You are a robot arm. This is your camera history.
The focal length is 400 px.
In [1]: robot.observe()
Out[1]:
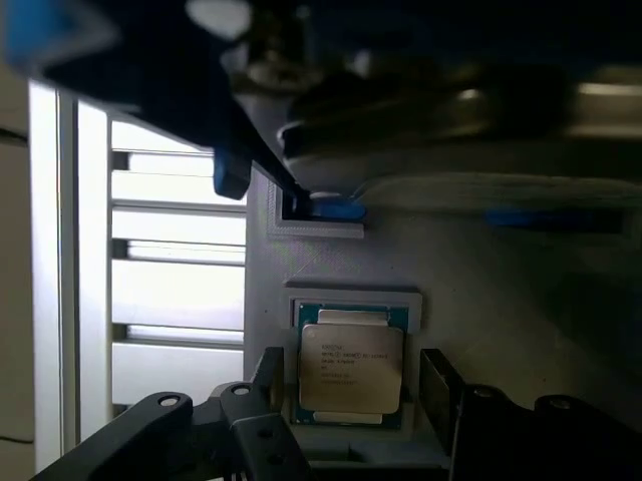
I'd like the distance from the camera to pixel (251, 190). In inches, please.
That's 6.6 in.

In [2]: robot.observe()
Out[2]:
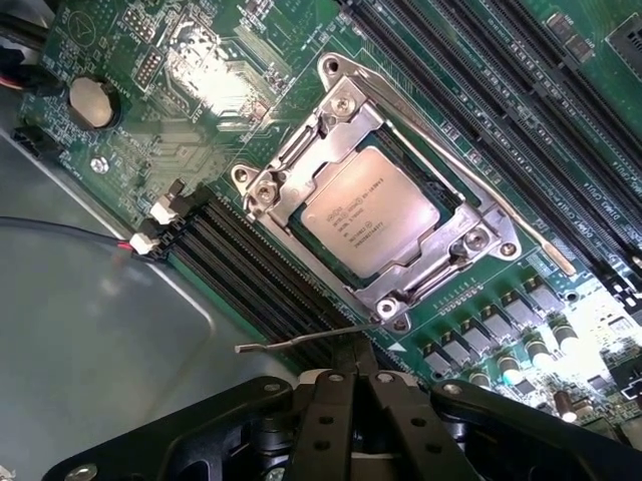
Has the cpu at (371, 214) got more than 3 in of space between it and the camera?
yes

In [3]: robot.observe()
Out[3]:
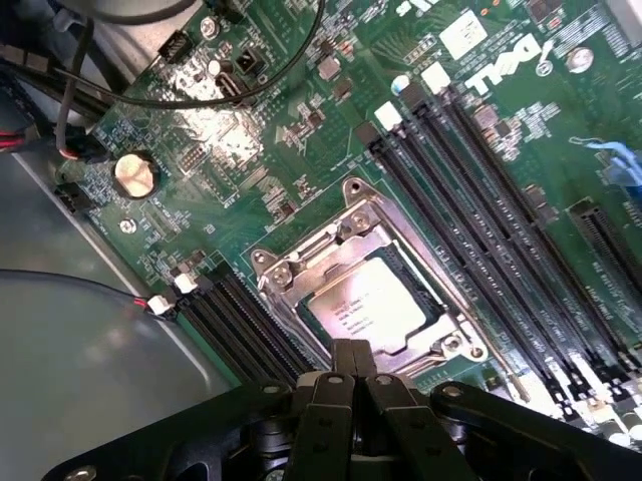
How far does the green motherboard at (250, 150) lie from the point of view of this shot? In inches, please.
Maybe 6.9 in.

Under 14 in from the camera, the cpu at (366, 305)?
yes

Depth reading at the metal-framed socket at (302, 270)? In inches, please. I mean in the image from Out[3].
7.2 in.

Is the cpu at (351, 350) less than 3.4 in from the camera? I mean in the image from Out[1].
no

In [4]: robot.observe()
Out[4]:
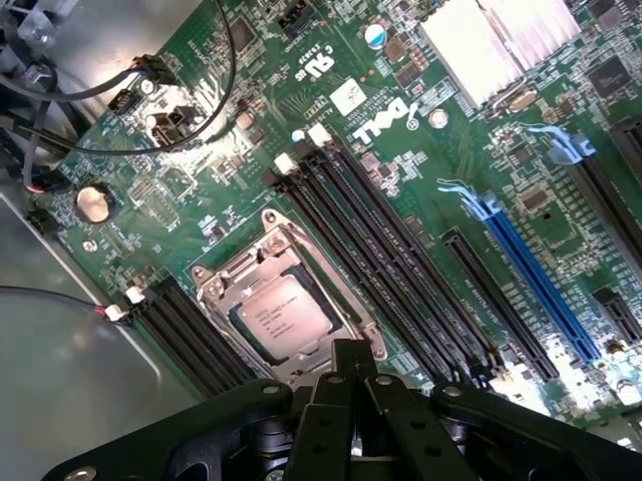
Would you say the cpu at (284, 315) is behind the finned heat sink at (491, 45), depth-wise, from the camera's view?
yes

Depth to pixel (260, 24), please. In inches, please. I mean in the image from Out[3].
Around 6.2 in.

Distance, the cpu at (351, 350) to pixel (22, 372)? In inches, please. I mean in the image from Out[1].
They're about 10.1 in apart.

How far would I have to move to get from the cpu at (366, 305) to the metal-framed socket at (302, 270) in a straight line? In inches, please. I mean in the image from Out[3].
Best guess: 1.3 in.

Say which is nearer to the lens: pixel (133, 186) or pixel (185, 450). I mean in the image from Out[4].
Pixel (185, 450) is in front.

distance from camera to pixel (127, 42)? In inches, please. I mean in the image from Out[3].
7.3 in or so.

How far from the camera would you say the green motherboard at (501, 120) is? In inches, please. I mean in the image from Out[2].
Estimated at 5.2 in.

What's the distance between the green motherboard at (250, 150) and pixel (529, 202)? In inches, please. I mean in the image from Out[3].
Roughly 4.7 in in a straight line.

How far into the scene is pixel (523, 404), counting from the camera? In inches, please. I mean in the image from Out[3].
7.4 in or so.

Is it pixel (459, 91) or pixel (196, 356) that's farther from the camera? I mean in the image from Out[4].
Pixel (196, 356).

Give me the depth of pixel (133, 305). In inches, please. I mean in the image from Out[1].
7.1 in, roughly.

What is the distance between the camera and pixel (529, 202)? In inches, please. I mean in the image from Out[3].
Roughly 6.2 in.

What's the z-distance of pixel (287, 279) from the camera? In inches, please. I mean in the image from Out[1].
It's about 6.6 in away.

